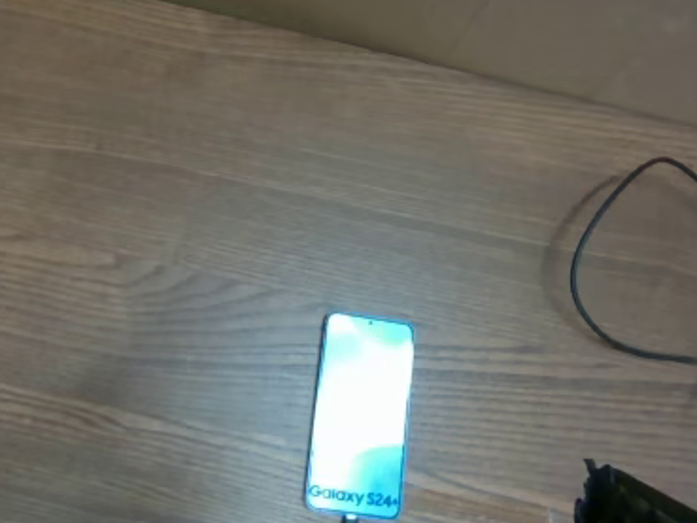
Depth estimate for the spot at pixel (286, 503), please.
approx. 469 mm
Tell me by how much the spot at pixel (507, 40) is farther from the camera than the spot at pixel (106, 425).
approx. 131 mm
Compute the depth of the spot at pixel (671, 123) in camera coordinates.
approx. 664 mm
